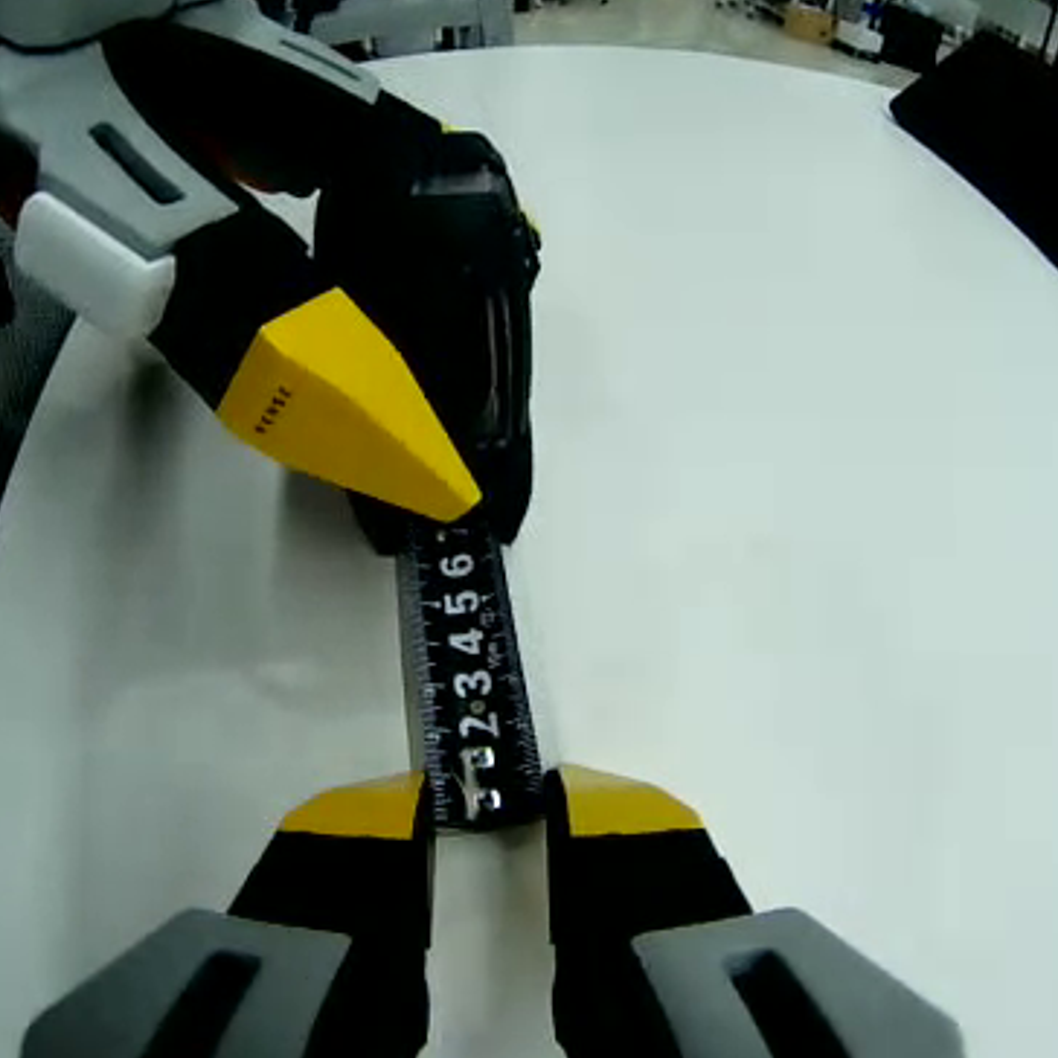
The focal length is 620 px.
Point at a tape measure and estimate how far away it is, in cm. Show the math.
Location: (463, 672)
Endpoints: (408, 685), (522, 664)
Apparent span = √((522 − 408)² + (685 − 664)²) = 116 px
Real span ≈ 2.5 cm
Depth = focal length × real span / apparent span = 620 × 2.5 / 116 = 13.4 cm
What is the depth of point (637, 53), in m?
0.402
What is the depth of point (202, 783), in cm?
12.4
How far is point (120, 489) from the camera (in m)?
0.174
